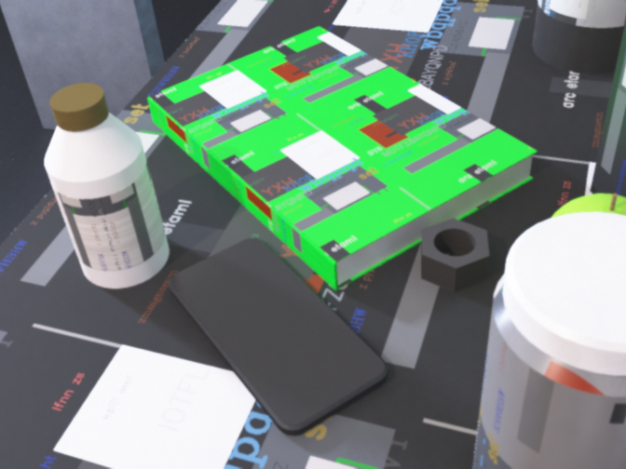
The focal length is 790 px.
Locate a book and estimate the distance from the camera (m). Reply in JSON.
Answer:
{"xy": [338, 150], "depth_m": 0.543}

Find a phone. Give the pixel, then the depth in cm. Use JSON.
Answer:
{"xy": [278, 335], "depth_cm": 44.1}

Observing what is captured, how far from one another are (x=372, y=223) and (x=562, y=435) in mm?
231

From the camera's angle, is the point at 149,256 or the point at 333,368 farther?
the point at 149,256

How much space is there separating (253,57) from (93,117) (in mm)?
250

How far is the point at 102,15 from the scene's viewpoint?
1.696m

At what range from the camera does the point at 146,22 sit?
5.609 feet

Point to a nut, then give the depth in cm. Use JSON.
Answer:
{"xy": [456, 243], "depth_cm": 48.7}

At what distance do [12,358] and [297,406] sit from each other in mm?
174

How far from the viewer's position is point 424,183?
1.671ft

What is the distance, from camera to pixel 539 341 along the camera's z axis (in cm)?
25.5

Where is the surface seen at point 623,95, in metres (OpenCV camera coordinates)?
(0.181, -0.081, 0.467)

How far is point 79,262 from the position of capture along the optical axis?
1.671 feet

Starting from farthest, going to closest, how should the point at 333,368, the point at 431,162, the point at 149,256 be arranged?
1. the point at 431,162
2. the point at 149,256
3. the point at 333,368

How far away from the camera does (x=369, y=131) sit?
558mm

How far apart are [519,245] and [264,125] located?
0.328 m

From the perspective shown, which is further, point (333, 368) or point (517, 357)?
point (333, 368)

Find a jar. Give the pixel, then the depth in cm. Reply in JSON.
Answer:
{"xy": [589, 347], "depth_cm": 24.3}

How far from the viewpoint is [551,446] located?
27.6cm

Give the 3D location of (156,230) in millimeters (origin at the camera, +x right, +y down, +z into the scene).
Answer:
(-97, -3, 484)

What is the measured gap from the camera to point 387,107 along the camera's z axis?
57.9 cm
